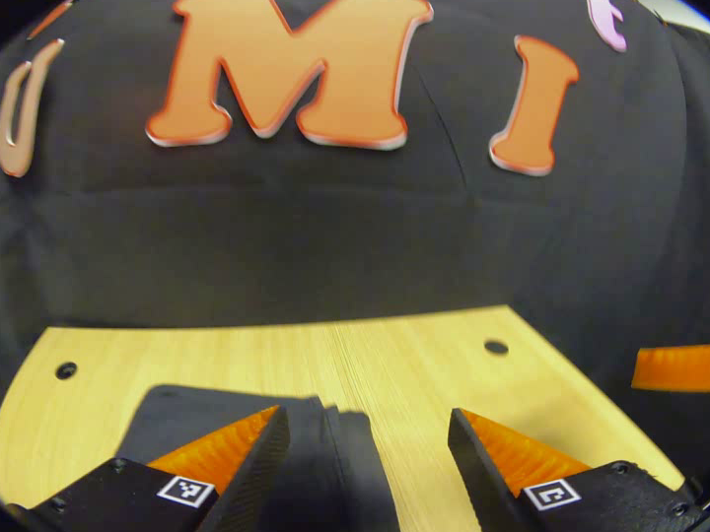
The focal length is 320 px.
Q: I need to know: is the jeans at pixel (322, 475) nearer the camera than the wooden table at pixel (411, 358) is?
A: Yes
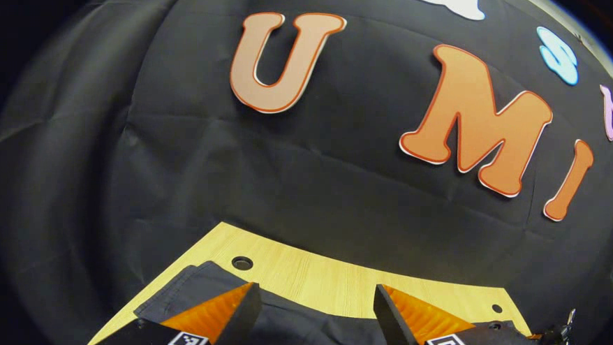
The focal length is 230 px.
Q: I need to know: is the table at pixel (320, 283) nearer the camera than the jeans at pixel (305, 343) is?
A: No
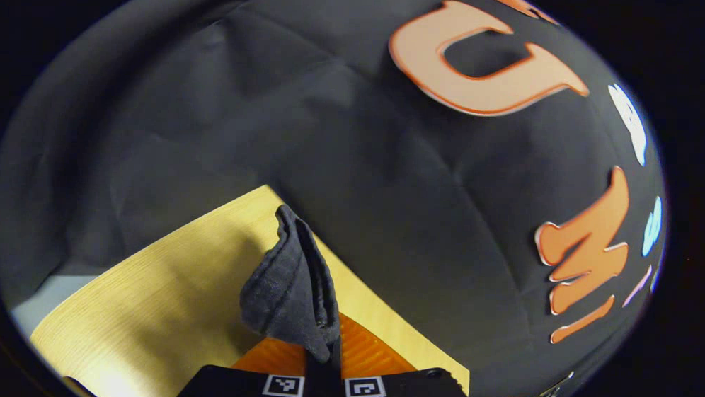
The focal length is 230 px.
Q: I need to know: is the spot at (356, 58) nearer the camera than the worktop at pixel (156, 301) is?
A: No
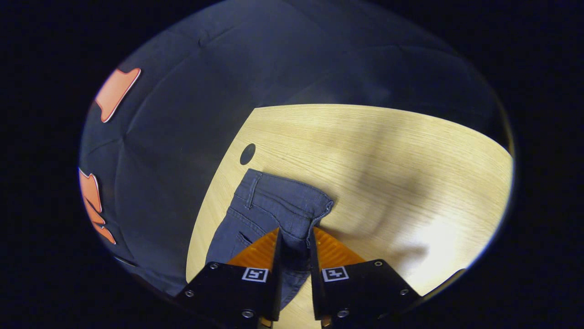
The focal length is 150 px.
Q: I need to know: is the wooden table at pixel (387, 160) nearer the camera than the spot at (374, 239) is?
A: No
